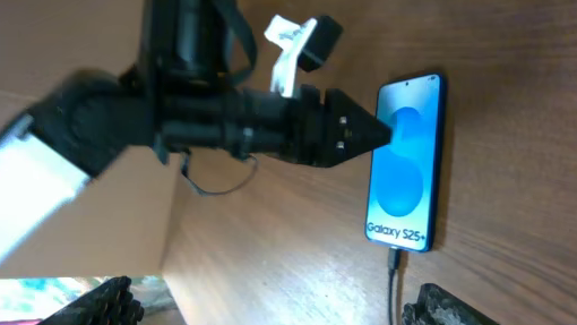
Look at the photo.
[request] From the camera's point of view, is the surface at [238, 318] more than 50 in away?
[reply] no
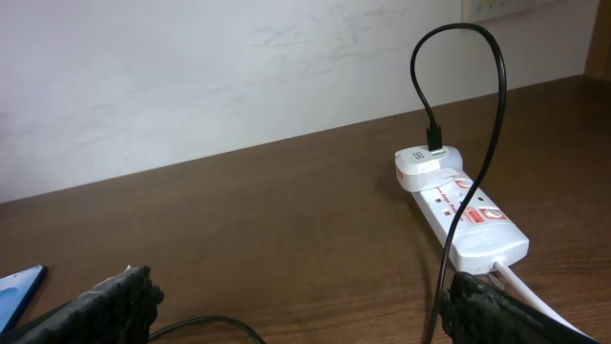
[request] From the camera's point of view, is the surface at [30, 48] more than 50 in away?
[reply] no
